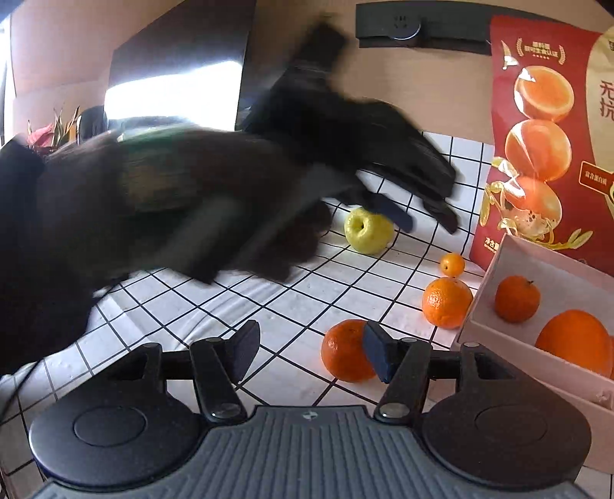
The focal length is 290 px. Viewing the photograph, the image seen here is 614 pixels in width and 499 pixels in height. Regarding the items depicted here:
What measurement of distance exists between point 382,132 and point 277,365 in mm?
168

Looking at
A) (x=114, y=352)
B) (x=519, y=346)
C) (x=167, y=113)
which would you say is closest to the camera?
(x=519, y=346)

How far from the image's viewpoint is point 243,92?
0.390 meters

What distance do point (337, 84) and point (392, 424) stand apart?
50.5cm

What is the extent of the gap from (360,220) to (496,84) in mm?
251

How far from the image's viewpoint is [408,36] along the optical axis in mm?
302

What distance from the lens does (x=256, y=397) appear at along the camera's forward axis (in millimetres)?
163

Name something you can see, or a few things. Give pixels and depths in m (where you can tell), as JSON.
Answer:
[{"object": "dark screen", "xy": [177, 77], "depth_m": 0.459}, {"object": "red fruit bag", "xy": [545, 134]}, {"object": "white box", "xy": [484, 330], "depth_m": 0.127}, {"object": "apple", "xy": [368, 230], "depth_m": 0.329}, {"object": "tiny orange", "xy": [452, 264], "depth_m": 0.302}]

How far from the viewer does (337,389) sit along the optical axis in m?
0.172

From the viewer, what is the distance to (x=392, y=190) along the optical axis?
0.392m

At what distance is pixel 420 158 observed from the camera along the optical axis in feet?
0.546

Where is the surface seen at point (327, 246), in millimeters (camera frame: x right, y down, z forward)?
(24, -17, 371)

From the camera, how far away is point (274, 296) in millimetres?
267

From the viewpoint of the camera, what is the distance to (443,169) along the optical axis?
0.170m

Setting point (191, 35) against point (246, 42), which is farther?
point (191, 35)

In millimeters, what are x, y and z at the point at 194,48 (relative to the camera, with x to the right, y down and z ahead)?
(-225, -414, 414)

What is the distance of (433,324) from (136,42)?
37.21 inches

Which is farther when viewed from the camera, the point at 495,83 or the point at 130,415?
the point at 495,83
